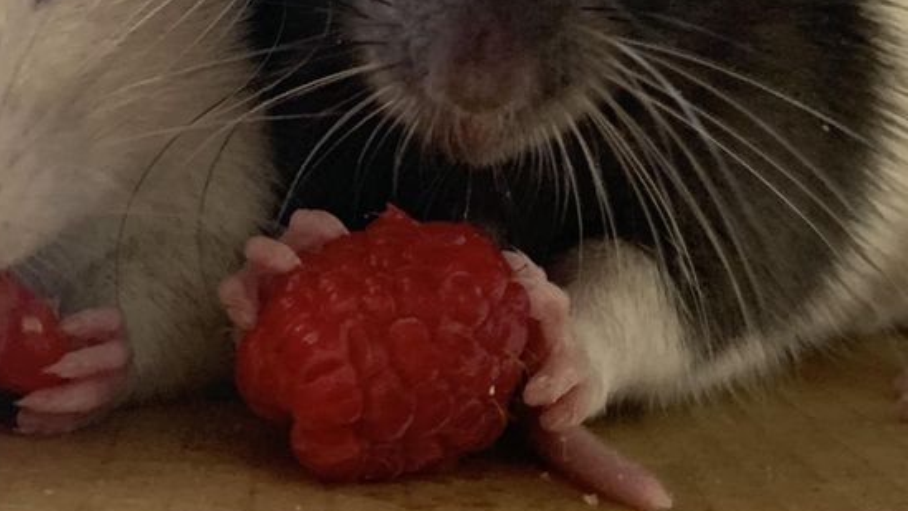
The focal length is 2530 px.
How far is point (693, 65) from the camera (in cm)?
21.8
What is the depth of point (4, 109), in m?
0.20
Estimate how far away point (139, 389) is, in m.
0.22
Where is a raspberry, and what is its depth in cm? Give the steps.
Position in the image: (389, 349)
Opposite edges: (257, 412), (521, 286)
Size in pixels = √((521 − 257)² + (412 − 286)²) = 293 px
Physical size ≈ 2.3 cm
Depth = focal length × physical size / size in pixels = 2530 × 2.3 / 293 = 19.9 cm
